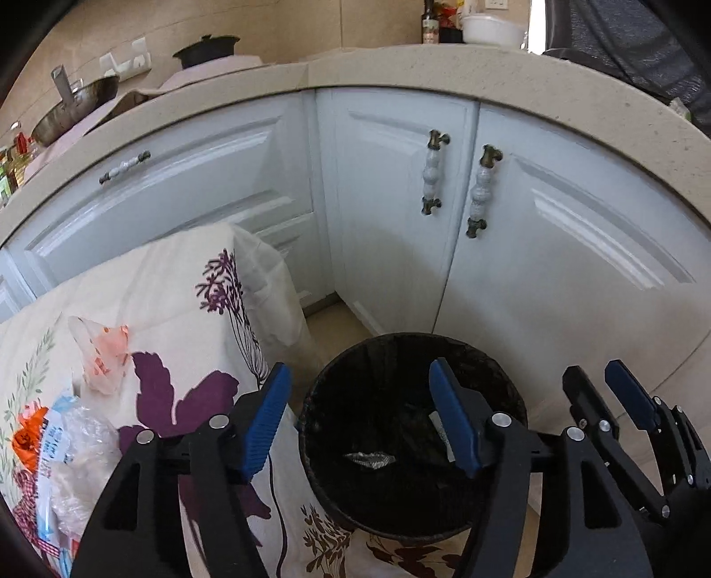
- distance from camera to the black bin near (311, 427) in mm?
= 287
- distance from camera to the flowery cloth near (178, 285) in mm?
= 187
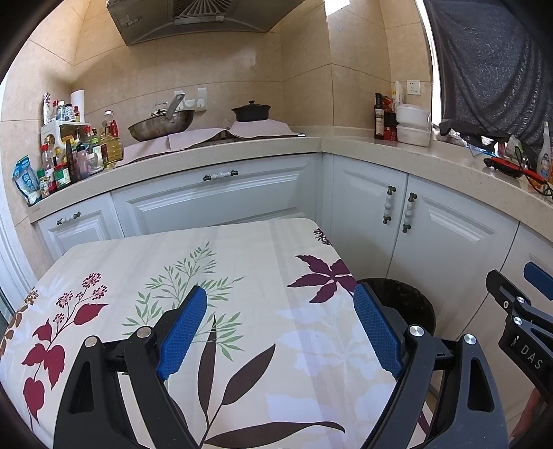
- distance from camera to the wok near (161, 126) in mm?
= 660
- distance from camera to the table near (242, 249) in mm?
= 403
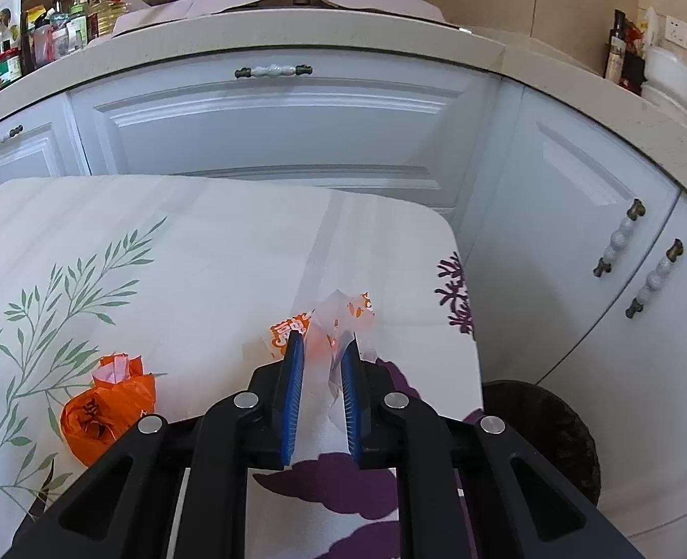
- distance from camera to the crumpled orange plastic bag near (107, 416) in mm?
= 89
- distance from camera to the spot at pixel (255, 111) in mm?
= 441
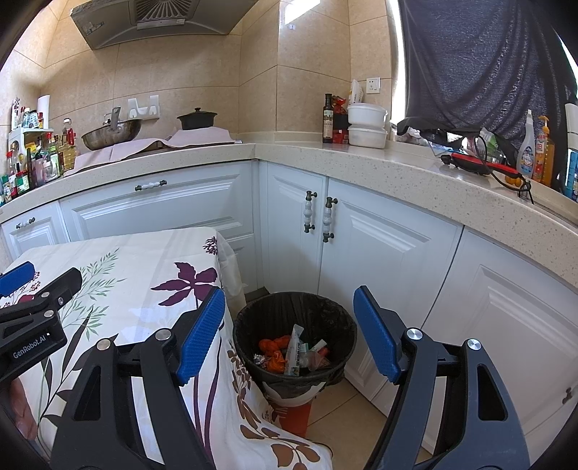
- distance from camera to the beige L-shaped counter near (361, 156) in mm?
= 392
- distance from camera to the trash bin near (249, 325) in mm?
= 512
